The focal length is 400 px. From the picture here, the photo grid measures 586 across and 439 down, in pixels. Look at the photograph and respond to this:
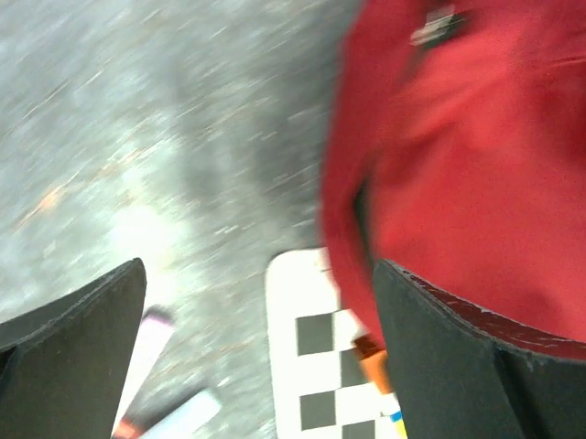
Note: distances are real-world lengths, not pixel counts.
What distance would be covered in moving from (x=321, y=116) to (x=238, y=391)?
0.781ft

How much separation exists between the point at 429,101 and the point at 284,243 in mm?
153

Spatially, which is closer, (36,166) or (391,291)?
(391,291)

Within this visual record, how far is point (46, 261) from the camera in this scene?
282mm

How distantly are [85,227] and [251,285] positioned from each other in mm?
134

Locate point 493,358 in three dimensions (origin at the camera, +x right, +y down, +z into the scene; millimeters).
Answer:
(37, 26, 75)

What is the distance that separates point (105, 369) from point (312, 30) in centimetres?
26.8

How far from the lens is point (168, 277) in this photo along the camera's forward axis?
303 mm

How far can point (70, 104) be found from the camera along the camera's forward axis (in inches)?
10.49

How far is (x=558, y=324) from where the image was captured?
253 millimetres

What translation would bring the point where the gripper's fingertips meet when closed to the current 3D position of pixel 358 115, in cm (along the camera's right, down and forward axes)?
(5.2, -8.2, 9.3)

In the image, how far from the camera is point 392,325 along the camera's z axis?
0.130m

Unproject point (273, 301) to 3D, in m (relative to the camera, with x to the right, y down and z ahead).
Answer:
(-0.017, 0.067, 0.324)

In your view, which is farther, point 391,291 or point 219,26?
point 219,26

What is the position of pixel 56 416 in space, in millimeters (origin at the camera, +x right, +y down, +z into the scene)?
(-51, 42, 81)

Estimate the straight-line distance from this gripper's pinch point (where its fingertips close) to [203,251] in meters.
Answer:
0.167

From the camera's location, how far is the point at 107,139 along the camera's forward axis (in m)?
0.276

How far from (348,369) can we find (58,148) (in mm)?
293

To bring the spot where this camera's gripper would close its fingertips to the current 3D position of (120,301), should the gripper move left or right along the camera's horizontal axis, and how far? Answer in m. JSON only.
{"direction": "left", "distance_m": 0.041}

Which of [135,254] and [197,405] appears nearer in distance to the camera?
[135,254]

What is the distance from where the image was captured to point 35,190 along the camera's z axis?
0.271m

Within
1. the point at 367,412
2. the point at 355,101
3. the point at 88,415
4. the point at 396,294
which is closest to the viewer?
the point at 88,415

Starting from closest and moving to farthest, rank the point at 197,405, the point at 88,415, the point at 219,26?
1. the point at 88,415
2. the point at 219,26
3. the point at 197,405

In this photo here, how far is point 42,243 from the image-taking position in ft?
0.915

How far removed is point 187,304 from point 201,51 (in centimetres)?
19.2

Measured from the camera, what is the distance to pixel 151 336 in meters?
0.308

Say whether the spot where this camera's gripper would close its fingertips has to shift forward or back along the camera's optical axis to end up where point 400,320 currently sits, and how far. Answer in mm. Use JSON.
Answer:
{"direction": "back", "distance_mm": 27}
